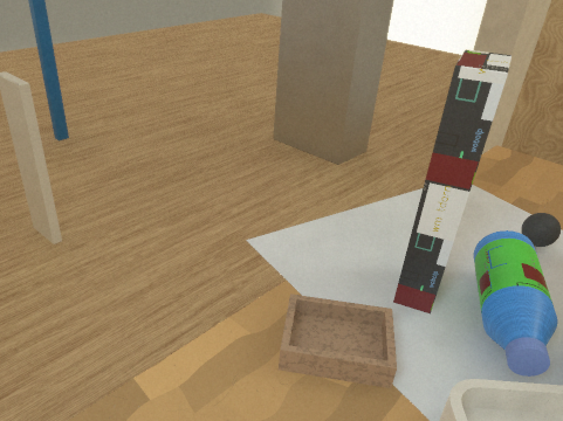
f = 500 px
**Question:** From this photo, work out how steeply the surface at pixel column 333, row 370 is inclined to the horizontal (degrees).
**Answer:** Approx. 90°

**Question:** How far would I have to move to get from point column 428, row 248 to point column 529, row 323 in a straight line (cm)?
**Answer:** Approx. 10.0 centimeters

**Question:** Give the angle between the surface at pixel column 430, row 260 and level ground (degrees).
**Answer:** Approx. 90°

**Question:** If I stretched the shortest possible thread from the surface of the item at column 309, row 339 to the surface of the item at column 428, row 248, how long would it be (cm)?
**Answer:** Approx. 3.9 centimeters

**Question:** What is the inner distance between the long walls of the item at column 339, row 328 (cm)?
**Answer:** Approx. 5.9 centimeters

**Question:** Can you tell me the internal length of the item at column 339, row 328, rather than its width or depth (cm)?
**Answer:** Approx. 7.9 centimeters

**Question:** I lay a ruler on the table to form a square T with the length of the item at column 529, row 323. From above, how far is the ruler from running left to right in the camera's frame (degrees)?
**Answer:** Approx. 11°

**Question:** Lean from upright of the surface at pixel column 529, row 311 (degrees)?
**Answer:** Approx. 63°

